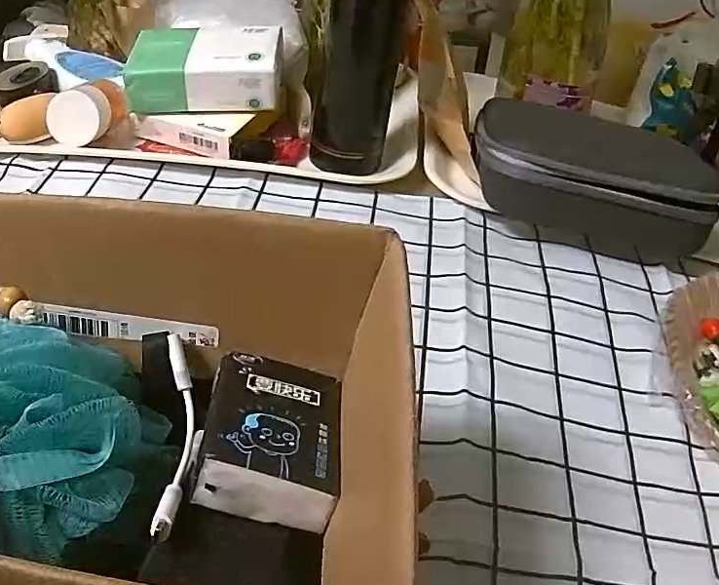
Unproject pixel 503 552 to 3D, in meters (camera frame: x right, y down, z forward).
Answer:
(0.078, 0.135, 0.365)

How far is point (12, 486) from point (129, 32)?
0.56 m

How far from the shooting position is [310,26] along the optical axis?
2.297 feet

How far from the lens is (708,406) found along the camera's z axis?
0.45m

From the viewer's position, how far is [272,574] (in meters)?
0.24

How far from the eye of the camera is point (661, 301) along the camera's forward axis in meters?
0.56

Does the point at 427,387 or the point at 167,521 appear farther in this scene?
the point at 427,387

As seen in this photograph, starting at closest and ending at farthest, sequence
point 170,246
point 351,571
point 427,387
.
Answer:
point 351,571, point 170,246, point 427,387

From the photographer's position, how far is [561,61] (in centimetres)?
71.4

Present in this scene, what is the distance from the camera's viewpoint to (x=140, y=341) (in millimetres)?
309

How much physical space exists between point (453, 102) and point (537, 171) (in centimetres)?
11.5

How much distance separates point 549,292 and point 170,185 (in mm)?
320

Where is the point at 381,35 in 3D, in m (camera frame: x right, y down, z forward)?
(0.019, -0.210, 0.569)

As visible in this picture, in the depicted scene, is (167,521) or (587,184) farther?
(587,184)

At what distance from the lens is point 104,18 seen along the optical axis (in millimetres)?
723

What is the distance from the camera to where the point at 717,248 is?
0.64 m

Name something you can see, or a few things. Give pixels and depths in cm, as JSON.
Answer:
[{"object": "white tray", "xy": [377, 169], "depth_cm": 65.1}, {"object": "grey zip case", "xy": [593, 179], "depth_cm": 55.0}, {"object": "black flask", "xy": [369, 43], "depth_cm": 57.3}]

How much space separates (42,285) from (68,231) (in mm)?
30
